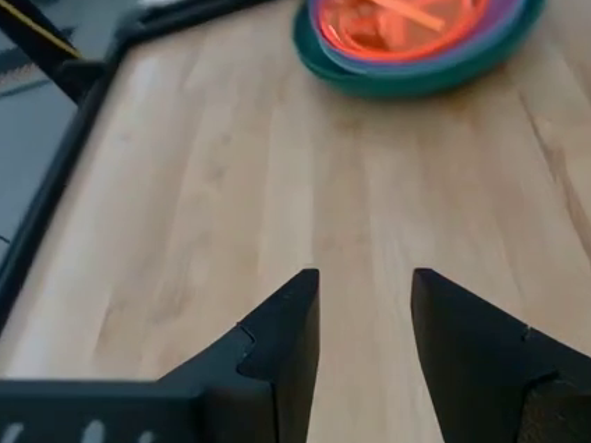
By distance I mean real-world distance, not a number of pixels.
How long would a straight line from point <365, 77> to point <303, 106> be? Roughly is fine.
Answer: Looks like 9 cm.
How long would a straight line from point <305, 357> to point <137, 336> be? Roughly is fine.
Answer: Looks like 33 cm.
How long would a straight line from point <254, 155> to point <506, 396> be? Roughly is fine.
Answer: Looks like 41 cm.
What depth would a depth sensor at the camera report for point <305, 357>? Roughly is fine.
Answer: Around 8 cm.
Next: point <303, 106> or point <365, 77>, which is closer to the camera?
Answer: Point <365, 77> is closest.
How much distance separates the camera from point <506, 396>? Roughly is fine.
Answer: About 6 cm from the camera.
